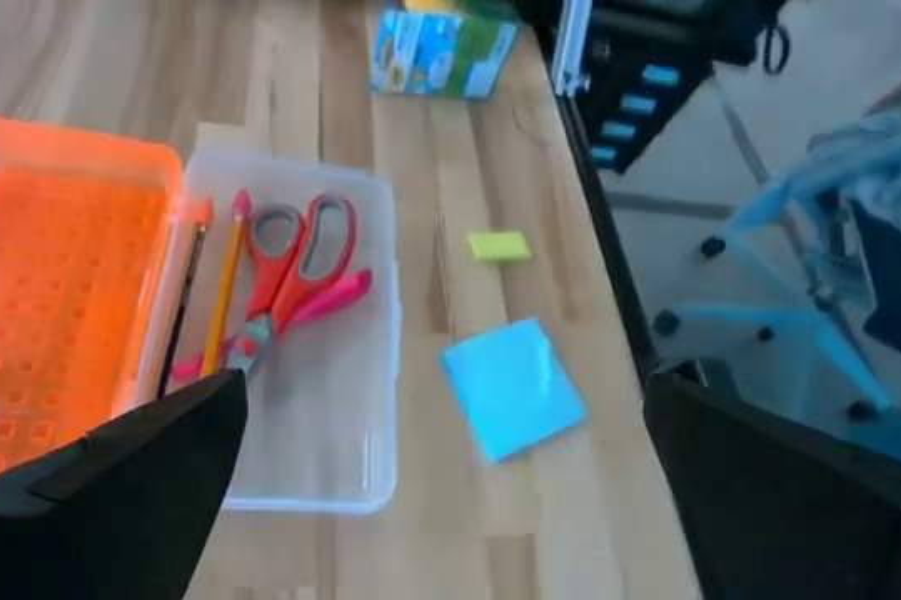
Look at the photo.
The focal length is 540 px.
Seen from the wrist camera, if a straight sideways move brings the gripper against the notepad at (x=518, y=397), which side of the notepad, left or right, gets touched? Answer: Left
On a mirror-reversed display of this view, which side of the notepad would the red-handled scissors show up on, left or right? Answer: Right
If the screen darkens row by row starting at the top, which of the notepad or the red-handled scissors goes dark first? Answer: The red-handled scissors
